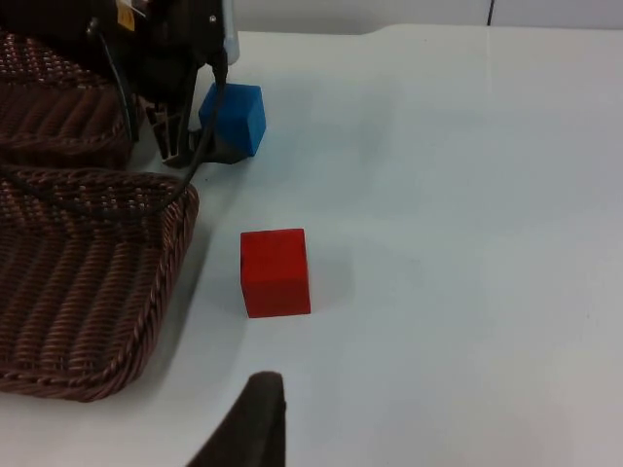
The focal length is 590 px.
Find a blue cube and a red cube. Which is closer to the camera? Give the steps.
Blue cube: at (240, 125), depth: about 56.1 cm
Red cube: at (274, 255), depth: about 44.3 cm
Compare the depths: 44.3 < 56.1
Closer: red cube
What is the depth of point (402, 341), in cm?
44.6
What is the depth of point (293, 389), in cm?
42.6
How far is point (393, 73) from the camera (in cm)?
67.0
